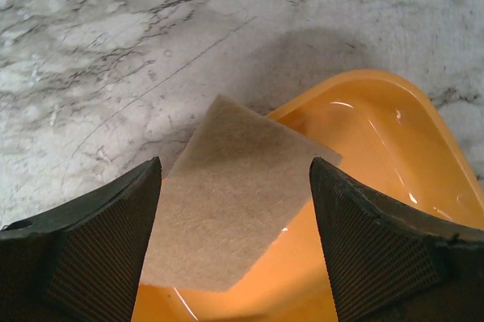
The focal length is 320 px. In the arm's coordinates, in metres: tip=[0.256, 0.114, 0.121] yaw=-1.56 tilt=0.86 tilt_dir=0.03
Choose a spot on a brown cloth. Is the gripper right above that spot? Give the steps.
Brown cloth: at (237, 185)
Spot straight below the gripper: (232, 160)
Gap right in the picture ≈ 0.003 m
Gap up in the picture ≈ -0.016 m
Picture right, in the arm's axes = (cos(yaw), sin(yaw)) = (cos(-1.56), sin(-1.56)) = (0.011, -1.000)
Picture up, in the arm's axes = (-sin(yaw), cos(yaw)) = (1.000, 0.011)
Move = gap right * picture right + gap up * picture up = 0.003 * (0.011, -1.000) + (-0.016) * (1.000, 0.011) = (-0.016, -0.003) m
New position = tip + move = (0.256, 0.114) + (-0.016, -0.003) = (0.240, 0.111) m
Length of the move = sqrt((-0.016)^2 + (-0.003)^2) = 0.016 m
Lined up (within 0.02 m)? 0.016 < 0.02, so yes
